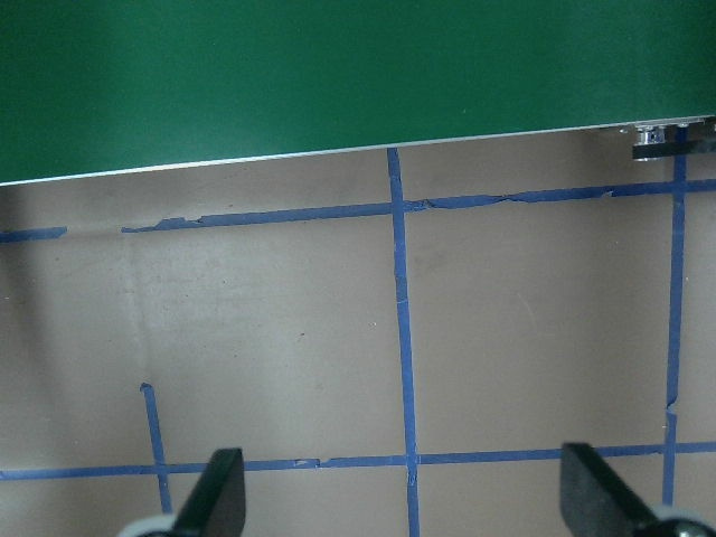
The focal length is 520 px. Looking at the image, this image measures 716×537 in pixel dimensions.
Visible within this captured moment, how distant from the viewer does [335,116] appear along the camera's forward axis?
372 millimetres

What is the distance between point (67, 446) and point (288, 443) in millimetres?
220

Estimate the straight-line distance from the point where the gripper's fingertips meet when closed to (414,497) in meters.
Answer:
0.380

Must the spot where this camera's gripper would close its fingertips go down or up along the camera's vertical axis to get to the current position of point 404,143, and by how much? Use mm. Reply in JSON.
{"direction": "up", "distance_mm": 148}

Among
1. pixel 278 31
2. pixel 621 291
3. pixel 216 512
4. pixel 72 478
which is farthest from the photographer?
pixel 72 478

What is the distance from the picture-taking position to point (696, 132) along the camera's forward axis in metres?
0.386

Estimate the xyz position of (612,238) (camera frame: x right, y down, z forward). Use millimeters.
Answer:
(218, -26, 449)

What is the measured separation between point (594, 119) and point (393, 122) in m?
0.140

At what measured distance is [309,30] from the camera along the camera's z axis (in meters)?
0.364

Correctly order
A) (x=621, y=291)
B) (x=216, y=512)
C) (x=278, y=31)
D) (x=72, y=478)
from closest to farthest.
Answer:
1. (x=216, y=512)
2. (x=278, y=31)
3. (x=621, y=291)
4. (x=72, y=478)

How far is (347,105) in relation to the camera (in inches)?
14.58

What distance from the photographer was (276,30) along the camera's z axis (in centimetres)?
36.5

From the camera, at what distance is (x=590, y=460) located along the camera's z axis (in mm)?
132

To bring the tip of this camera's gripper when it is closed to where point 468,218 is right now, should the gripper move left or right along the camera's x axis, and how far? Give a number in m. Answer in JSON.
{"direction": "right", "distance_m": 0.082}

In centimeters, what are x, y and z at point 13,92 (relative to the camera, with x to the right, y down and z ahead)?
(-25.7, -13.1, 38.4)

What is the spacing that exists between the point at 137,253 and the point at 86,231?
1.96 inches

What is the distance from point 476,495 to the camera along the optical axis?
0.497 m

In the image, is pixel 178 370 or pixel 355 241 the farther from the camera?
pixel 178 370

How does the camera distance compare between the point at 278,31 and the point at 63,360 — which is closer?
the point at 278,31

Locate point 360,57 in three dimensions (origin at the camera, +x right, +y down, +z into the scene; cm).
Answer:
(0.0, -14.8, 36.5)

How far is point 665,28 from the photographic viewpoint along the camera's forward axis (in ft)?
1.157

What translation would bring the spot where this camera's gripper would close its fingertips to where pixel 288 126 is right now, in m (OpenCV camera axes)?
(-0.064, -0.160, 0.215)

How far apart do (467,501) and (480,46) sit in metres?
0.403

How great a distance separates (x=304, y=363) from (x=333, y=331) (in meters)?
0.041

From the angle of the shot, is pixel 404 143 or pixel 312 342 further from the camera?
pixel 312 342

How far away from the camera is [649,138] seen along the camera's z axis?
399 mm

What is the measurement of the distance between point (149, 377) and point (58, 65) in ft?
0.913
